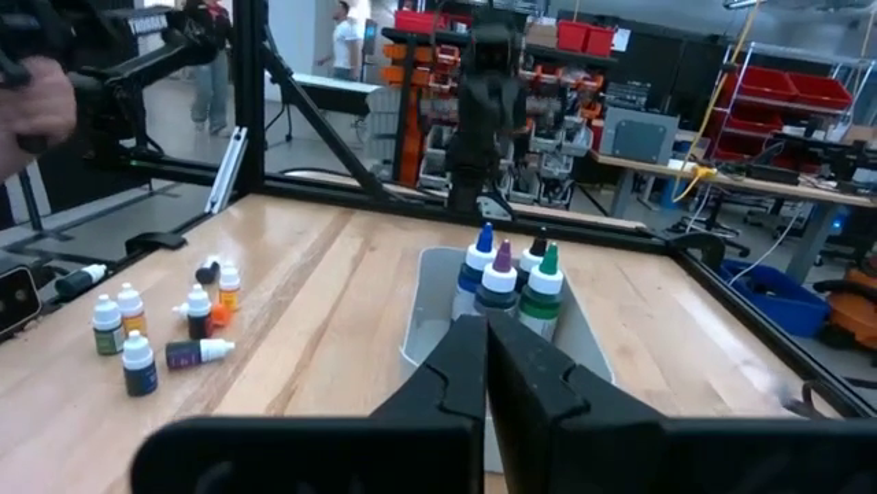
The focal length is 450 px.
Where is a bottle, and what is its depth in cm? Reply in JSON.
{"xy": [540, 294], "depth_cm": 36.7}
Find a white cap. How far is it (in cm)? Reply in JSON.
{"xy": [107, 314], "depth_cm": 33.6}
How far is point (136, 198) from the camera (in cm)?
277.4
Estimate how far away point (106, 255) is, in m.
2.091
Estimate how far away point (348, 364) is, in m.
0.379
